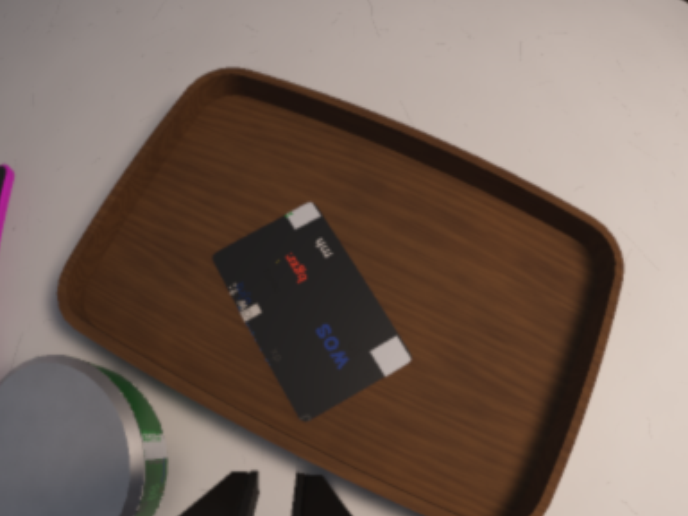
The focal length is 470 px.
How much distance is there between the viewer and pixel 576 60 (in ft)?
0.893

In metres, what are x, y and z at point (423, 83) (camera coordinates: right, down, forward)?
(0.045, -0.100, 0.254)

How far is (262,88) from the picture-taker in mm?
231

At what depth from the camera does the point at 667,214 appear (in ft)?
0.759

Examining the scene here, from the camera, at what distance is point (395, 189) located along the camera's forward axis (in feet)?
0.731

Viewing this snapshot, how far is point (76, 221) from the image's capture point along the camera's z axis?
217 mm

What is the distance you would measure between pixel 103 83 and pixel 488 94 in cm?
23.0

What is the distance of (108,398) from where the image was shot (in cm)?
15.1

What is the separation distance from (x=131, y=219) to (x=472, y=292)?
0.165 metres

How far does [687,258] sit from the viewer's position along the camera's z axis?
0.221m

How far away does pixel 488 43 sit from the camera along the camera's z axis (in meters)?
0.270

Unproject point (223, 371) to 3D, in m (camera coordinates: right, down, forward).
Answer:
(-0.051, 0.047, 0.188)

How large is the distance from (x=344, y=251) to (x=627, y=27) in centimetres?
30.2

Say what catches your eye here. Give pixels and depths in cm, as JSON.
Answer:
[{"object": "can", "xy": [70, 457], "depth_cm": 14.2}, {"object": "tray", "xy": [427, 253], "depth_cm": 21.1}, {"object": "card", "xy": [310, 310], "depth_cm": 19.8}]
